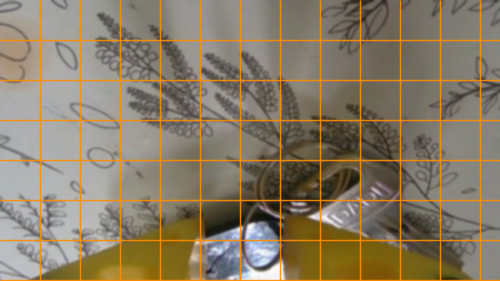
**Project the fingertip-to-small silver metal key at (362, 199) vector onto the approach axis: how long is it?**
0.7 cm

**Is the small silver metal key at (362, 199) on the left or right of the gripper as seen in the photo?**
right

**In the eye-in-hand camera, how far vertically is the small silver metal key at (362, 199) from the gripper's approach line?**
0.5 cm up

